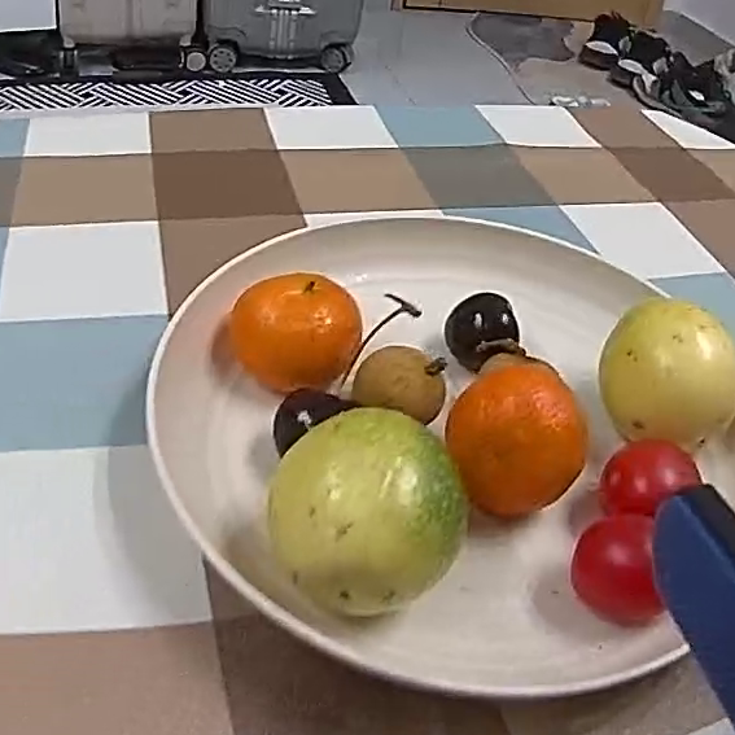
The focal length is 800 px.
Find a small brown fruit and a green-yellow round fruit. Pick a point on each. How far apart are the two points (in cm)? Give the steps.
Small brown fruit: pixel (394, 379), depth ≈ 27.2 cm
Green-yellow round fruit: pixel (366, 502), depth ≈ 19.9 cm
Offset across the image ≈ 2.5 cm
Depth offset = 27.2 − 19.9 = 7.3 cm
Total distance = √(offset across the image² + depth offset²) = √(2.5² + 7.3²) = 7.7 cm
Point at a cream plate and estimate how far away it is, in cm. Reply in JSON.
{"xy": [503, 625], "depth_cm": 22.3}
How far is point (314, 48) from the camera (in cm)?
192.3
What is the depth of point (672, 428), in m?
0.260
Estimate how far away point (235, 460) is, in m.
0.269
